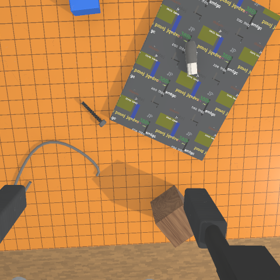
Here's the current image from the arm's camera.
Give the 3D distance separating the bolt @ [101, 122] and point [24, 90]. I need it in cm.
11.8 cm
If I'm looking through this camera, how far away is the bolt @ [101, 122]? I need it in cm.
39.2 cm
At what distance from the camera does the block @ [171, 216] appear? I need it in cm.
37.4 cm
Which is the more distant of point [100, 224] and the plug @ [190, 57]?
point [100, 224]
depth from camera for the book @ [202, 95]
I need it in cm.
39.1 cm
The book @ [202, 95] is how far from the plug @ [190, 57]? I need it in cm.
5.7 cm
